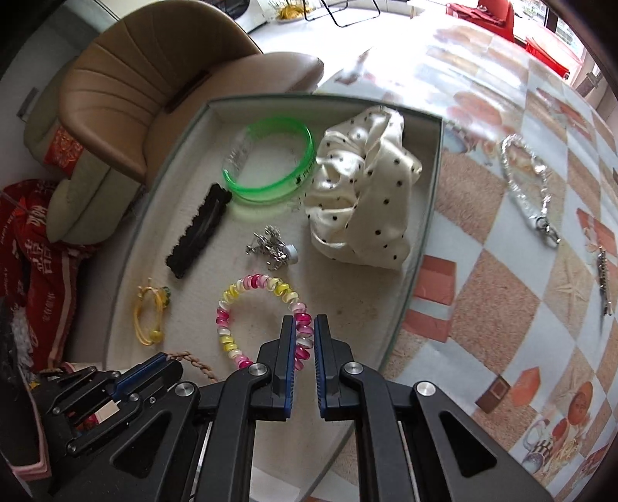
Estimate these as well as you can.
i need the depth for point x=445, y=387 That's 11.7 cm.
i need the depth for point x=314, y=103 That's 15.2 cm.
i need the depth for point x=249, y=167 That's 18.3 cm.
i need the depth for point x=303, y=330 That's 12.8 cm.
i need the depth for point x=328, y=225 That's 12.6 cm.
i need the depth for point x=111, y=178 That's 80.9 cm.
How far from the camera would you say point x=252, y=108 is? The depth is 17.6 cm.
